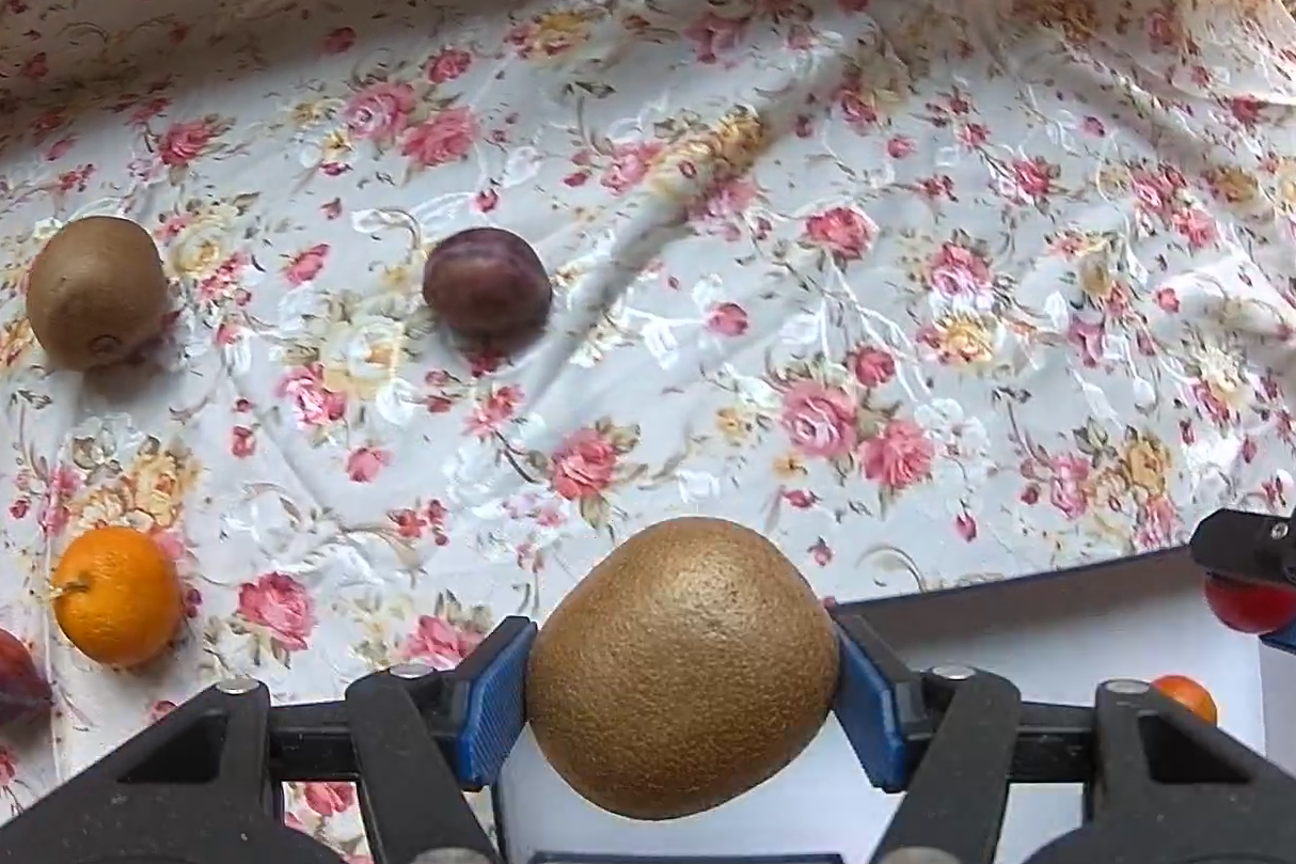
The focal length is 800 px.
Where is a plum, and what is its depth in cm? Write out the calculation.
Position in the image: (488, 284)
Edge pixels: (423, 283), (550, 283)
Size in the image = 550 − 423 = 127 px
Physical size ≈ 4.0 cm
Distance = focal length × physical size / size in the image = 800 × 4.0 / 127 = 25.2 cm
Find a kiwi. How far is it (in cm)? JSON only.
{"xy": [683, 670], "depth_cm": 11.9}
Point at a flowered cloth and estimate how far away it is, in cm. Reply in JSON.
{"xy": [950, 213], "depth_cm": 31.1}
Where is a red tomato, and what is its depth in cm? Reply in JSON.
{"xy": [1253, 608], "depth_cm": 17.3}
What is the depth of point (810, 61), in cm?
29.7
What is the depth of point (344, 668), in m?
0.22
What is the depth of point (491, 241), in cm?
23.6
